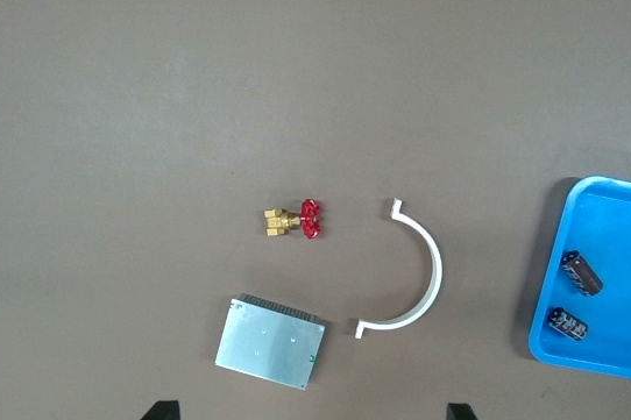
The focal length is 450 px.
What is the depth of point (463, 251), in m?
0.627
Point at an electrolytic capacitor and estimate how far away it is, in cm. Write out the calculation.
Pixel: (574, 264)
Opposite edges: (565, 253), (596, 294)
Span in pixels = sqrt((596 - 565)^2 + (294 - 253)^2) = 51 px
Real span ≈ 6.9 cm
Depth = focal length * real span / span in pixels = 450 * 6.9 / 51 = 60.9 cm
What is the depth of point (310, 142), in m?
0.600
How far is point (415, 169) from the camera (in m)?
0.607
